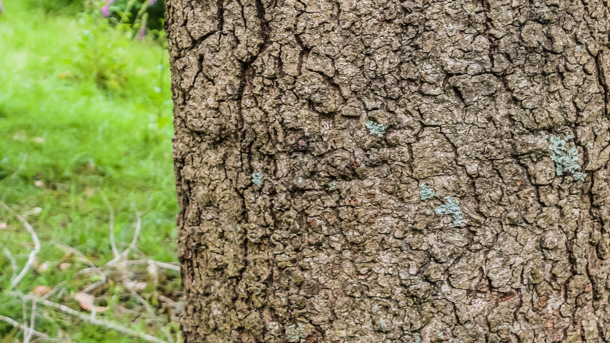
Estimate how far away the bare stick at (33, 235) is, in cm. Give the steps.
Endpoints: (1, 201), (14, 288)
True size ≈ 37.1 cm
Size in pixels = √((14 - 1)² + (288 - 201)²) = 88 px
Focal length ≈ 740 px
Distance from the camera = focal length × true size / size in pixels = 740 × 37.1 / 88 = 312.0 cm
